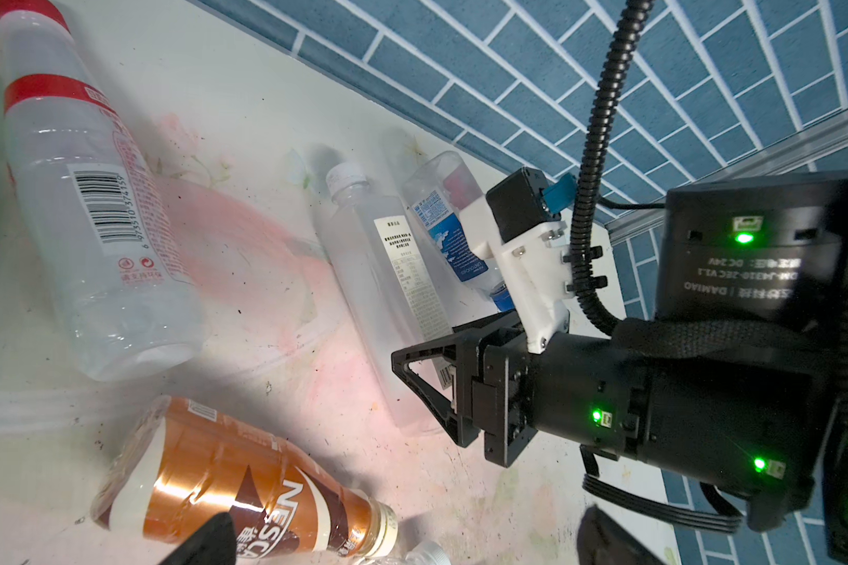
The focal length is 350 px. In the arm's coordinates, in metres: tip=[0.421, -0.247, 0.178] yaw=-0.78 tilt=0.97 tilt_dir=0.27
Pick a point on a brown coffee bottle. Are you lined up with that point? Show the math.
Brown coffee bottle: at (243, 469)
Going straight down, the gripper lands at: (274, 494)
Error right in the picture ≈ -0.016 m
Error up in the picture ≈ 0.012 m
Picture right, in the arm's axes = (cos(yaw), sin(yaw)) = (cos(-0.78), sin(-0.78)) = (0.711, -0.703)
Picture up, in the arm's axes = (-sin(yaw), cos(yaw)) = (0.703, 0.711)
Move = error right × picture right + error up × picture up = -0.016 × (0.711, -0.703) + 0.012 × (0.703, 0.711) = (-0.003, 0.020) m
Goal = tip + move = (0.421, -0.247) + (-0.003, 0.020) = (0.418, -0.227) m
Length of the move = √((-0.003)² + 0.020²) = 0.02022 m
Lined up (within 0.02 m)? 0.02022 ≥ 0.02, so no
